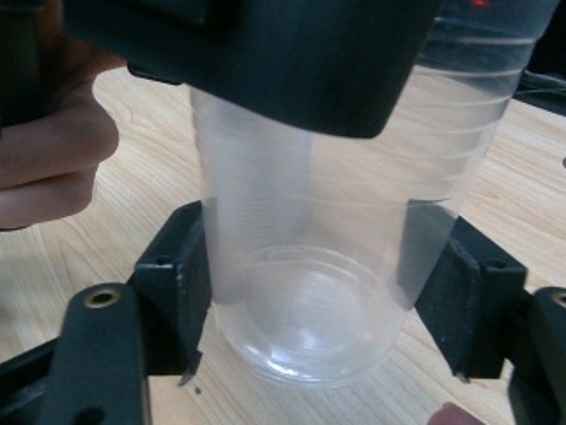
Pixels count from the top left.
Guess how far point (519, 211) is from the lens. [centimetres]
30.9
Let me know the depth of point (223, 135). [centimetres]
6.7
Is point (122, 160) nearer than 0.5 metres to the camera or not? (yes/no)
Yes
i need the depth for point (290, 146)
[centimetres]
6.4
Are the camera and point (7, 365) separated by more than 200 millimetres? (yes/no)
No
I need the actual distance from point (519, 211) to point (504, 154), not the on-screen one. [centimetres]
8.2
